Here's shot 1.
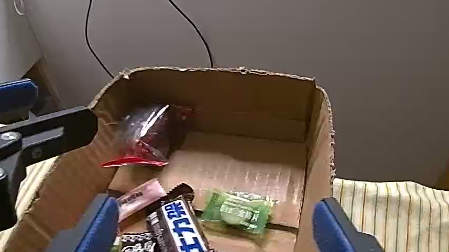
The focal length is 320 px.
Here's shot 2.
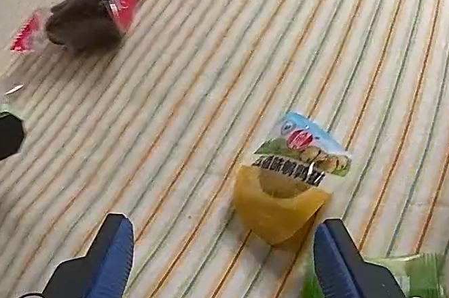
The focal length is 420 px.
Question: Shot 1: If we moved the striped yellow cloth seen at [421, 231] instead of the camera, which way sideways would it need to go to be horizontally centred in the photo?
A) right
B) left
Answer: B

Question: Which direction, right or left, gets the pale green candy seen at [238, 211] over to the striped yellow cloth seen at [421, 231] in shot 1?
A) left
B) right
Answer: B

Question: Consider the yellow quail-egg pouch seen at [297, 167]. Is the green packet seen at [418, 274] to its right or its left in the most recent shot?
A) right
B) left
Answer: A

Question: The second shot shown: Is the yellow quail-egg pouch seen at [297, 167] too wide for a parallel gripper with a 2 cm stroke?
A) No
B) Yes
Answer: B

